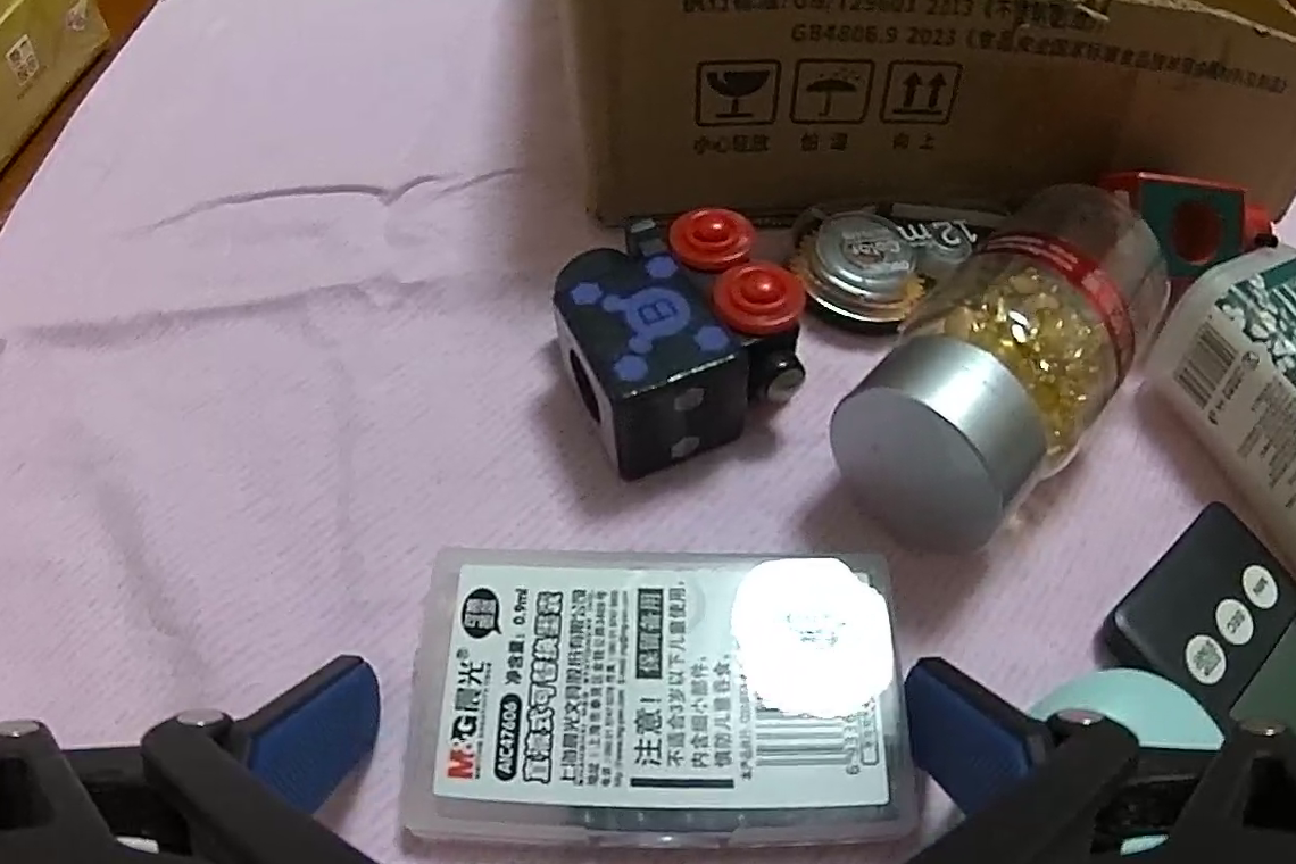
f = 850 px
**Question:** Does a 30 millimetres opening suffice to grasp the plastic case @ x=661, y=694 across its width?
**Answer:** no

**Question:** From where this photo was taken, how far away is the pink cloth @ x=218, y=340? A rough figure will do. Say it as you would aloud.
**Answer:** two hundred one millimetres

**Question:** From where this photo was taken, how far away is the cardboard box @ x=936, y=76? A rough figure will do. Say it as you would aloud.
**Answer:** one hundred eighty-eight millimetres

**Question:** what depth is the plastic case @ x=661, y=694 at
A rough figure will do. Say it as you would aloud.
**Answer:** one hundred thirty-nine millimetres

